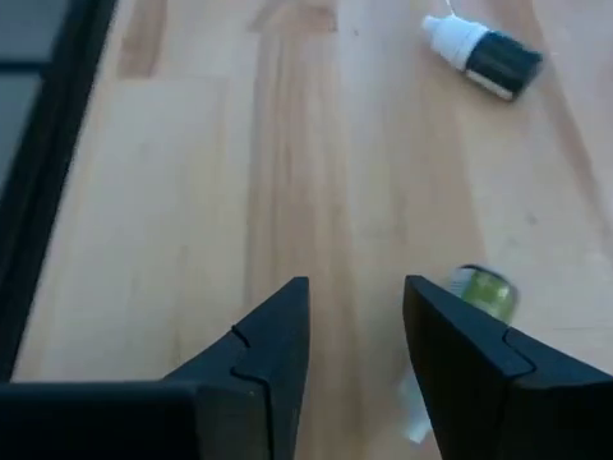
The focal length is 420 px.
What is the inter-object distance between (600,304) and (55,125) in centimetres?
19.7

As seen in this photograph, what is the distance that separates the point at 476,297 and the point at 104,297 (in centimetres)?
11.1

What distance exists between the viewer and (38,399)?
36mm

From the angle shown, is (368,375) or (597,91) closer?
(368,375)

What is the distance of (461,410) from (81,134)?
0.503ft

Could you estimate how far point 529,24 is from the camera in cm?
17.9

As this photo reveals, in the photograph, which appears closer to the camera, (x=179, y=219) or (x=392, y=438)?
(x=392, y=438)

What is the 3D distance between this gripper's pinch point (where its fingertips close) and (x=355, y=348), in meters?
0.020

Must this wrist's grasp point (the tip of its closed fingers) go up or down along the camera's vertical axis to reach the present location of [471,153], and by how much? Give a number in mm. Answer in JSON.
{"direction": "up", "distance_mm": 46}

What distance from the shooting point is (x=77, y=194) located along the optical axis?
14.4 centimetres

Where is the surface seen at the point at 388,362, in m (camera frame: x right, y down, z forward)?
(0.024, 0.038, 0.119)

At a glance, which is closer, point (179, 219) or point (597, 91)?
point (179, 219)

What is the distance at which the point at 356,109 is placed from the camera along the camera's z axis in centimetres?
15.9

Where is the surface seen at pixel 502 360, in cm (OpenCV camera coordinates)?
(3.0, 2.0, 6.2)

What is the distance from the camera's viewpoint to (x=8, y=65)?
172 millimetres

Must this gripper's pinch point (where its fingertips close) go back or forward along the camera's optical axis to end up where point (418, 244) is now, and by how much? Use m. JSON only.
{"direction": "forward", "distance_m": 0.026}

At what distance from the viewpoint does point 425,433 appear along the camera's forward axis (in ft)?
0.362

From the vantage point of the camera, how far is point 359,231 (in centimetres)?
13.7

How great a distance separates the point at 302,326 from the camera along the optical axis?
0.291 feet

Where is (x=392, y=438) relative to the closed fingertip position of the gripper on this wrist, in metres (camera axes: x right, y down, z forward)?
(0.008, 0.038, 0.001)

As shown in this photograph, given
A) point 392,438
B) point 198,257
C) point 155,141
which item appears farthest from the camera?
point 155,141

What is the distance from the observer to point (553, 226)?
13.6 centimetres

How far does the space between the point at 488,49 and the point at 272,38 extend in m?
0.087

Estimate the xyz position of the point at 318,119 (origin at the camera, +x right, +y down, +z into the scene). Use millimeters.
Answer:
(5, -42, 157)

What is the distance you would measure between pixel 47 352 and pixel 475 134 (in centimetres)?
15.8

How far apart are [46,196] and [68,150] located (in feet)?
0.063

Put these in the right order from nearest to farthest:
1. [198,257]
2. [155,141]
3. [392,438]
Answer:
[392,438], [198,257], [155,141]
